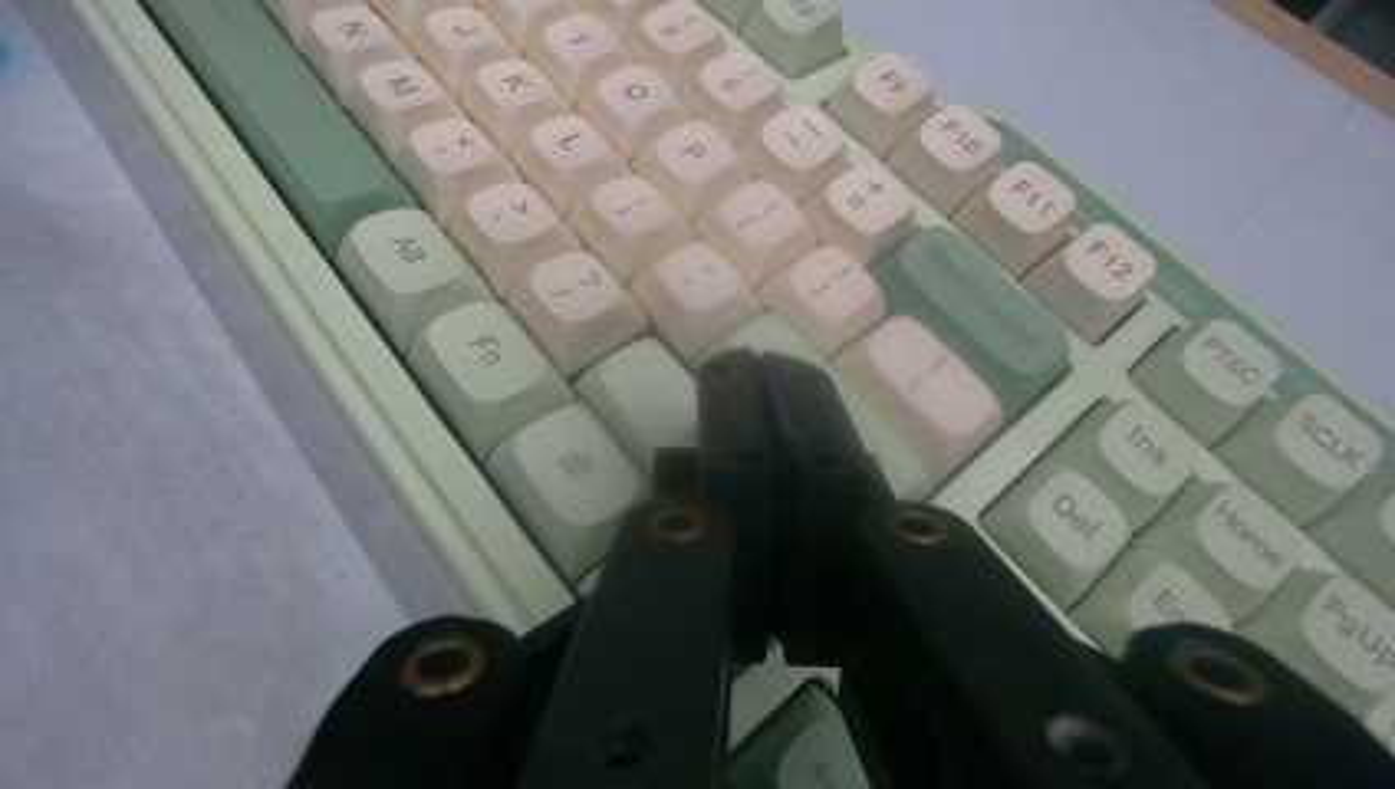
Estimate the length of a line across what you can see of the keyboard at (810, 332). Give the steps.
True size ≈ 21.0 cm
Edge pixels: (239, 259), (1372, 405)
Size in the image = √((1372 − 239)² + (405 − 259)²) = 1142 px
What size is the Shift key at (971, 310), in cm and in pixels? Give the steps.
True size ≈ 3.6 cm
Edge pixels: (901, 247), (1051, 384)
Size in the image = √((1051 − 901)² + (384 − 247)²) = 203 px
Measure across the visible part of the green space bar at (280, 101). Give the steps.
True size ≈ 1.7 cm
Edge pixels: (238, 133), (314, 76)
Size in the image = √((314 − 238)² + (133 − 76)²) = 95 px
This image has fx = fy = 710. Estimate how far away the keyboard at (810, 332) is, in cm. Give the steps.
Distance = focal length × true size / size in the image = 710 × 21.0 / 1142 = 13.1 cm
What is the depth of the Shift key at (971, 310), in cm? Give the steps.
Distance = focal length × true size / size in the image = 710 × 3.6 / 203 = 12.6 cm
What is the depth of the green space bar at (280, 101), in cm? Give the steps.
Distance = focal length × true size / size in the image = 710 × 1.7 / 95 = 12.7 cm
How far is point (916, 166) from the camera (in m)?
0.14
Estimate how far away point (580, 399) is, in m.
0.11
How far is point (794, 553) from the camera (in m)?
0.07
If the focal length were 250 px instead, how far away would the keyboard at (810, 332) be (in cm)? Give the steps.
Distance = focal length × true size / size in the image = 250 × 21.0 / 1142 = 4.6 cm
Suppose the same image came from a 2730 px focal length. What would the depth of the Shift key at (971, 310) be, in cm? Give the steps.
Distance = focal length × true size / size in the image = 2730 × 3.6 / 203 = 48.4 cm
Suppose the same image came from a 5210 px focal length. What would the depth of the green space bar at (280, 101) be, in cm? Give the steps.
Distance = focal length × true size / size in the image = 5210 × 1.7 / 95 = 93.2 cm
